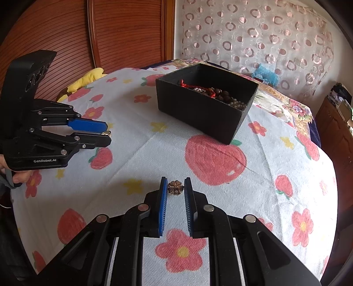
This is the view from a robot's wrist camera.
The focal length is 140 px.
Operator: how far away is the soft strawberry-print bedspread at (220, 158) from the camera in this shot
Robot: Approx. 15.9 centimeters.
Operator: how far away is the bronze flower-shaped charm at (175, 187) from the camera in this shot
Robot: Approx. 12.6 centimeters.
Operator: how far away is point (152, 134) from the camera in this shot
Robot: Approx. 18.4 centimeters.
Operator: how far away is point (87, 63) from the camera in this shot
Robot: Approx. 62.1 centimeters.
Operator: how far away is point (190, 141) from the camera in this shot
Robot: Approx. 17.6 centimeters.
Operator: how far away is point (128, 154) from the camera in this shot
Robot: Approx. 16.1 centimeters.
